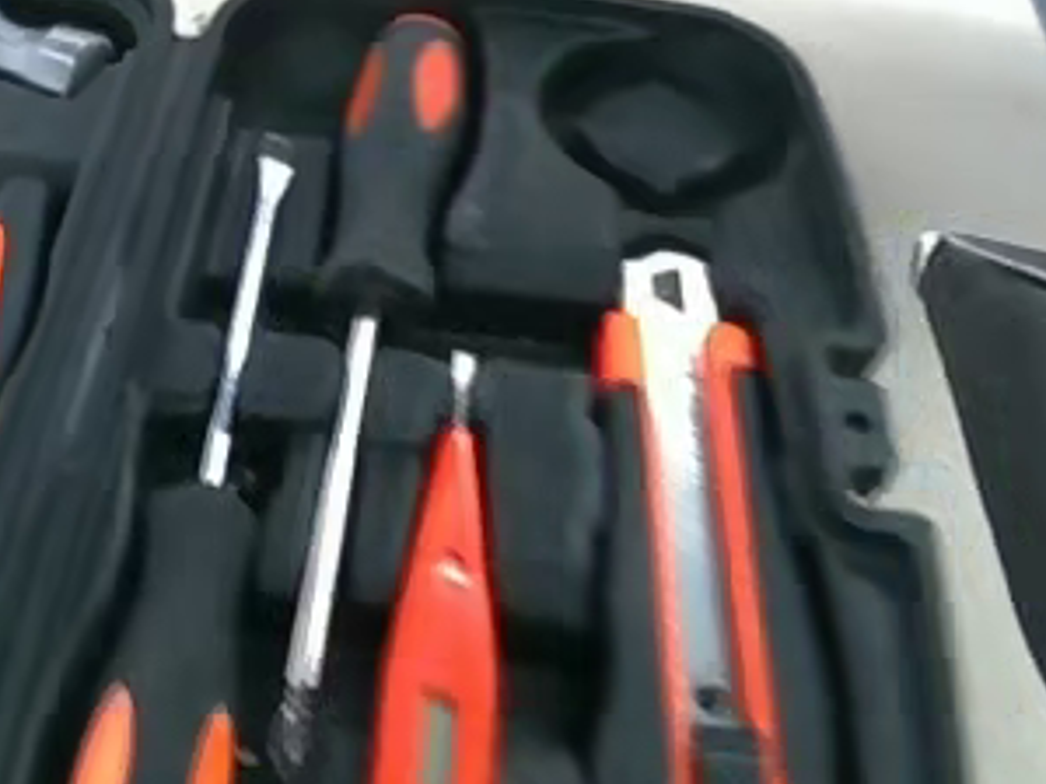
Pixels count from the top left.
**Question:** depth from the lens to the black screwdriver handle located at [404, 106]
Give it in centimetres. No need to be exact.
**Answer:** Approximately 30 centimetres

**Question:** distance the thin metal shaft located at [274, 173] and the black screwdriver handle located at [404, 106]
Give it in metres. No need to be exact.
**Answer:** Approximately 0.03 metres

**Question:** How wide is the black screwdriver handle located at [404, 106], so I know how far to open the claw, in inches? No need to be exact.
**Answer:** Approximately 1 inch

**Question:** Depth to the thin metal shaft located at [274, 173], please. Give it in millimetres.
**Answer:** Approximately 300 millimetres

